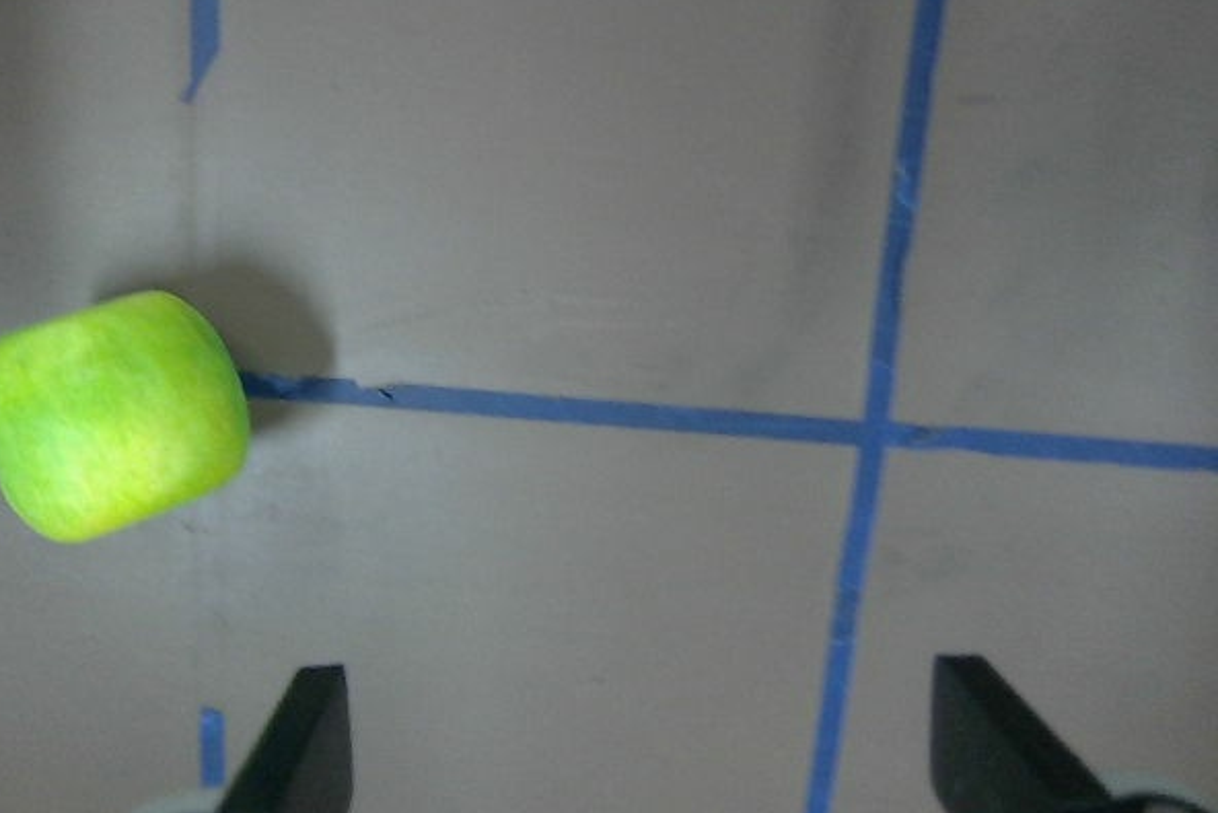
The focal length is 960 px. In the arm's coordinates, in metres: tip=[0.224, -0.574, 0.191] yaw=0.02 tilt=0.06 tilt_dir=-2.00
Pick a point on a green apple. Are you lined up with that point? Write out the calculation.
Green apple: at (110, 406)
Spot straight below the gripper: (611, 404)
Offset right in the image ≈ -0.153 m
Offset up in the image ≈ 0.017 m
Image right, in the arm's axes = (cos(yaw), sin(yaw)) = (cos(0.02), sin(0.02)) = (1.000, 0.020)
Image up, in the arm's axes = (-sin(yaw), cos(yaw)) = (-0.020, 1.000)
Move = offset right × image right + offset up × image up = -0.153 × (1.000, 0.020) + 0.017 × (-0.020, 1.000) = (-0.153, 0.014) m
Goal = tip + move = (0.224, -0.574) + (-0.153, 0.014) = (0.071, -0.560) m
Length of the move = √((-0.153)² + 0.014²) = 0.154 m
Lined up (within 0.02 m)? 0.154 ≥ 0.02, so no
